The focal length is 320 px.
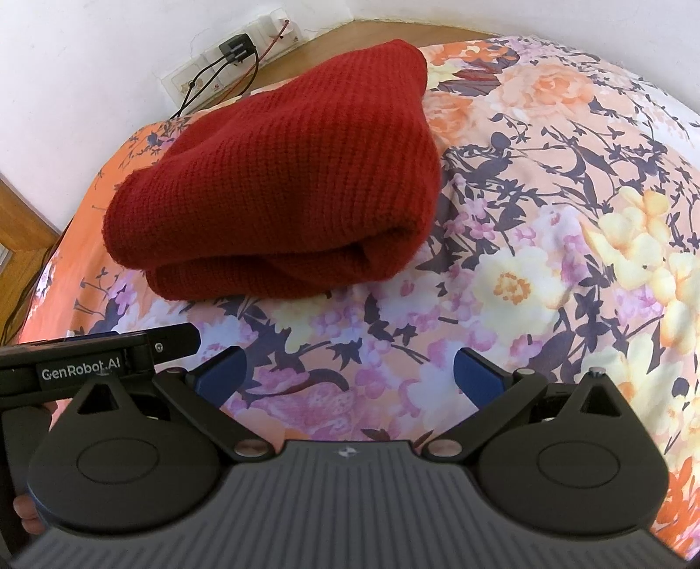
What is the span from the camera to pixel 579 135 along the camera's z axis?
22.1 cm

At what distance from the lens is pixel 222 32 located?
448mm

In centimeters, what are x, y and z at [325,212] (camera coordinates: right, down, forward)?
(-1.0, -2.6, 13.4)

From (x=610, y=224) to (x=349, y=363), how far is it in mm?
204

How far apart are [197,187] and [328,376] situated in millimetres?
125

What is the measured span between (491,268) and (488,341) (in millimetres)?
48

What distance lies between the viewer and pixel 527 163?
0.220 m

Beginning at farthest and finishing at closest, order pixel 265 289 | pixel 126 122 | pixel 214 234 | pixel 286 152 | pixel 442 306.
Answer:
pixel 126 122
pixel 265 289
pixel 442 306
pixel 214 234
pixel 286 152

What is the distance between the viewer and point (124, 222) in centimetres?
15.7

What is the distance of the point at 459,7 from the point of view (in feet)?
1.262

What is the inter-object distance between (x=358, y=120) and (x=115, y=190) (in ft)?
1.612

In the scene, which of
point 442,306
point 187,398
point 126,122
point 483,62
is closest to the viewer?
point 187,398

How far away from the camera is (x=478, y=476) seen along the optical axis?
4.7 centimetres

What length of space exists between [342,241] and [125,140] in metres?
0.562

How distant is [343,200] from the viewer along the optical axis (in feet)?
0.423

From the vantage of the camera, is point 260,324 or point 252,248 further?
point 260,324

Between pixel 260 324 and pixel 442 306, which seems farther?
pixel 260 324

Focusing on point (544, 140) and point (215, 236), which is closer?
point (215, 236)

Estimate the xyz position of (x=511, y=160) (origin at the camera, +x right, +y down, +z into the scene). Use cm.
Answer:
(12.8, -9.1, 22.6)

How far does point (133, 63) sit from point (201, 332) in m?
0.508

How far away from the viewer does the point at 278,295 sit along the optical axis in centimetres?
21.5

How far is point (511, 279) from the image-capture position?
18.1cm

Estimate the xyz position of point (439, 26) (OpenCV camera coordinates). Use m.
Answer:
(0.161, -0.444, 0.443)
